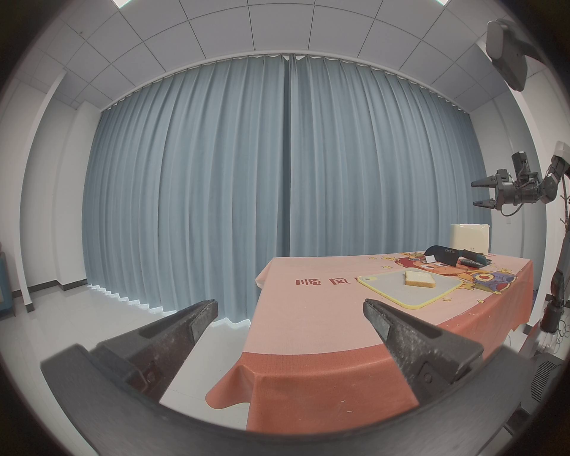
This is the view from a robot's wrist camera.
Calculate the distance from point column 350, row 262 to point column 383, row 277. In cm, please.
19.8 cm.
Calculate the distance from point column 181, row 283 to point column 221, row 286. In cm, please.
38.4 cm.
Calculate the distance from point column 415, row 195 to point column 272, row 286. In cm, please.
161.1 cm.
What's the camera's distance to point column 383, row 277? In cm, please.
38.3 cm.
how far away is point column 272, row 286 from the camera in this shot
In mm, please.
364 mm.
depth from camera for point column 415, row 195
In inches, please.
47.5 in.
